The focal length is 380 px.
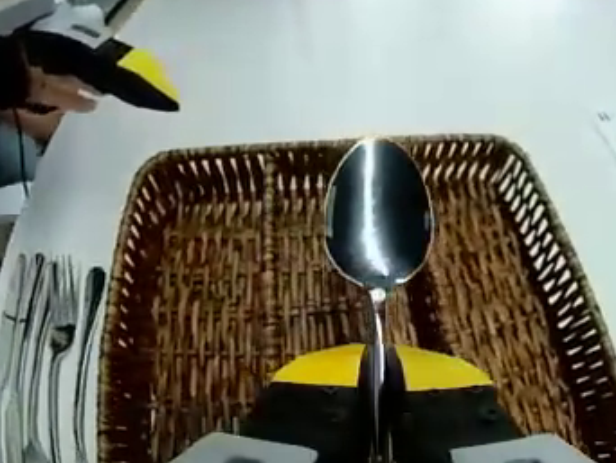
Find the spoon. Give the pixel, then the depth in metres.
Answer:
(377,215), 0.153 metres

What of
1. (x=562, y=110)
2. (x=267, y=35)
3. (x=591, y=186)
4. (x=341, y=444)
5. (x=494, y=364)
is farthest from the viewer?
(x=267, y=35)

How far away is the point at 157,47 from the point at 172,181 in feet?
0.873

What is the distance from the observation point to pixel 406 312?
209 millimetres

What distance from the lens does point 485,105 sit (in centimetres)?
32.0

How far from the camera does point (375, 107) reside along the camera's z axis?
320 millimetres

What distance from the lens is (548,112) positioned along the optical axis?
12.32 inches

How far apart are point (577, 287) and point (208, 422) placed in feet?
0.699

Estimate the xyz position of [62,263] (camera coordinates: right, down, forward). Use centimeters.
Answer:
(-18.7, 3.0, 24.5)

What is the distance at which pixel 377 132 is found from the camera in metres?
0.302

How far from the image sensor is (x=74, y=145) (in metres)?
0.316

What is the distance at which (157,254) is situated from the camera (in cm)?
23.8

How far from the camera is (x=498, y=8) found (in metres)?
0.451

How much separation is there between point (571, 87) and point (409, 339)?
35.8cm

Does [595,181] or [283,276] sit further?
[595,181]

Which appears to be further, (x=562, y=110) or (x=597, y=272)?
(x=562, y=110)

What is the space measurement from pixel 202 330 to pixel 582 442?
0.753 feet

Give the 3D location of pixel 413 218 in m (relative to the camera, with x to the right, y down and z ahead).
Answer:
(0.043, -0.005, 0.153)
